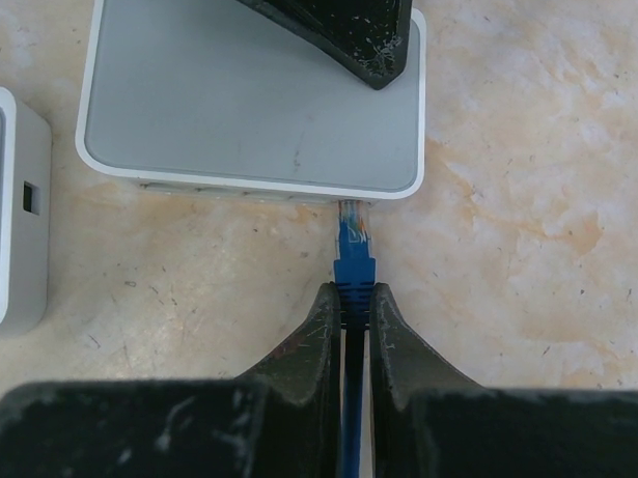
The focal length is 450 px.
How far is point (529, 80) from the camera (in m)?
0.190
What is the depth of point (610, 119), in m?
0.197
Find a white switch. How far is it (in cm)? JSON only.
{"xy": [255, 89], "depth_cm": 13.9}
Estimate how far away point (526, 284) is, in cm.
17.5
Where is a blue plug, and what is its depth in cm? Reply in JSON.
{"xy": [355, 252], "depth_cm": 14.2}
